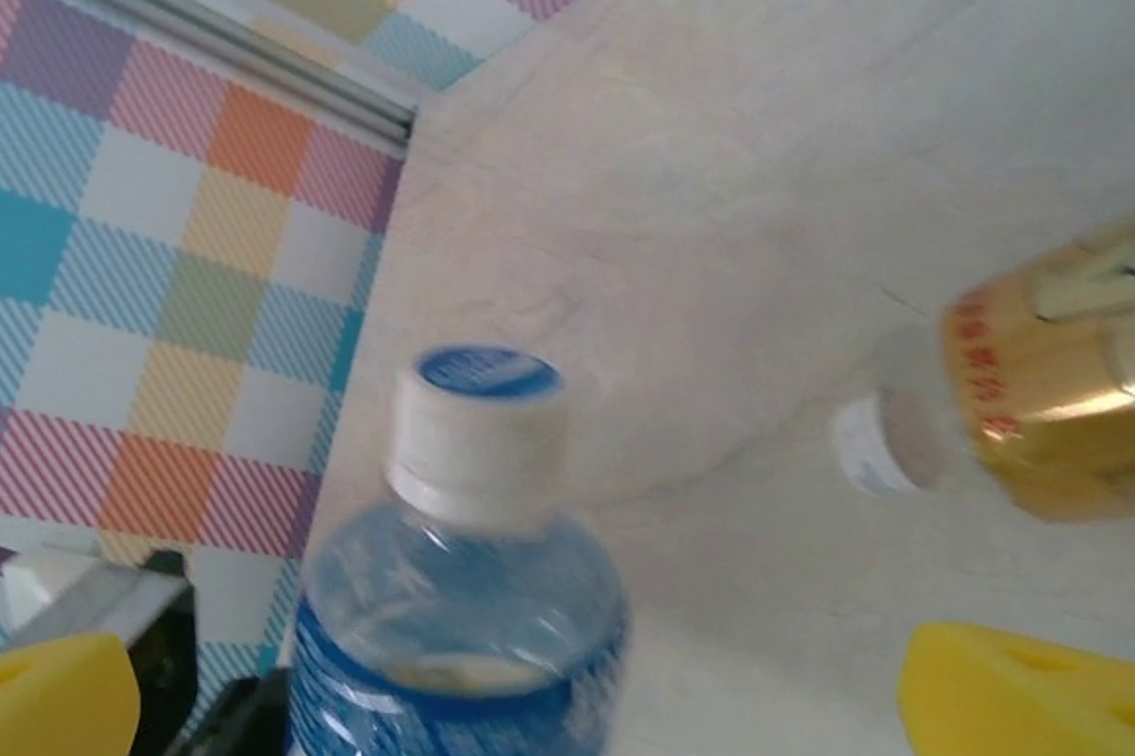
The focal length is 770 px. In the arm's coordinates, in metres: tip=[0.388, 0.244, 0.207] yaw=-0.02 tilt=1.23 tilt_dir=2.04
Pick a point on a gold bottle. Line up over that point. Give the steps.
Gold bottle: at (1044, 376)
Going straight down, the gripper lands at: (1125, 744)
Offset right in the image: about 0.032 m, ignoring height (the point only appears left of the landing spot because of the viewpoint)
Offset up in the image: about 0.071 m
Image right, in the arm's axes = (cos(yaw), sin(yaw)) = (cos(-0.02), sin(-0.02)) = (1.000, -0.020)
Image up, in the arm's axes = (-sin(yaw), cos(yaw)) = (0.020, 1.000)
Move = offset right * image right + offset up * image up = 0.032 * (1.000, -0.020) + 0.071 * (0.020, 1.000) = (0.033, 0.070) m
New position = tip + move = (0.388, 0.244) + (0.033, 0.070) = (0.421, 0.314) m
Length of the move = sqrt(0.033^2 + 0.070^2) = 0.077 m
Lined up to begin with (within 0.02 m)? 0.077 >= 0.02, so no
